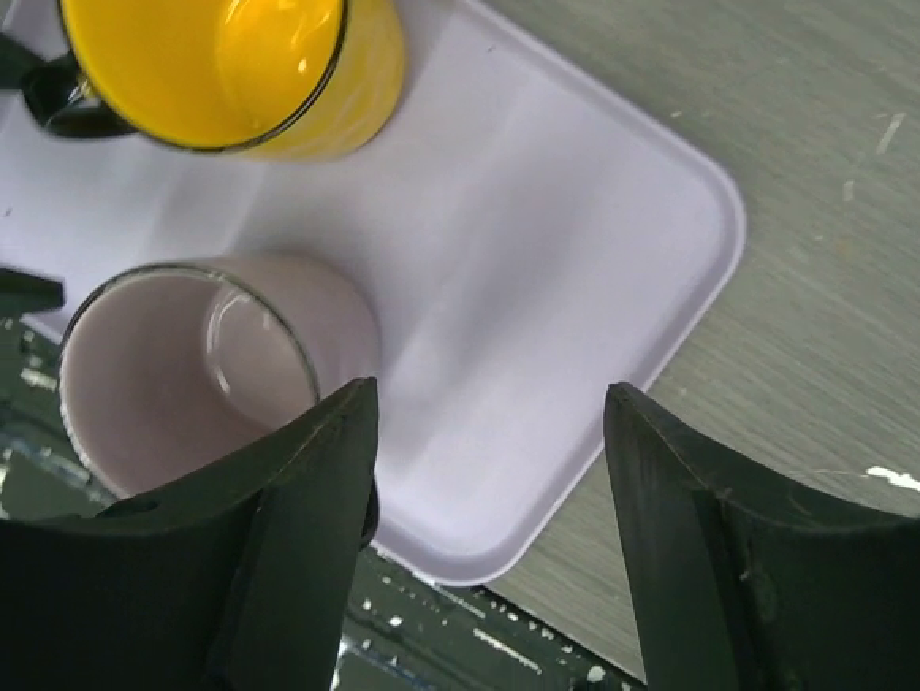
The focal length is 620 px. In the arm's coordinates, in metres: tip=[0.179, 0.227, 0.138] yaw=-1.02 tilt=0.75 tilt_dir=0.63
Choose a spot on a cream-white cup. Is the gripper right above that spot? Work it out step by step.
Cream-white cup: at (192, 357)
Where the gripper would land: (515, 321)
Error right in the picture: about -0.136 m
Error up in the picture: about -0.014 m
Picture right, in the arm's axes = (cos(yaw), sin(yaw)) = (cos(-1.02), sin(-1.02)) = (0.523, -0.852)
Picture up, in the arm's axes = (-sin(yaw), cos(yaw)) = (0.852, 0.523)
Move = error right * picture right + error up * picture up = -0.136 * (0.523, -0.852) + (-0.014) * (0.852, 0.523) = (-0.083, 0.109) m
New position = tip + move = (0.179, 0.227) + (-0.083, 0.109) = (0.096, 0.336) m
Distance to move = sqrt((-0.083)^2 + 0.109^2) = 0.137 m
Lined up (within 0.02 m)? 0.137 >= 0.02, so no
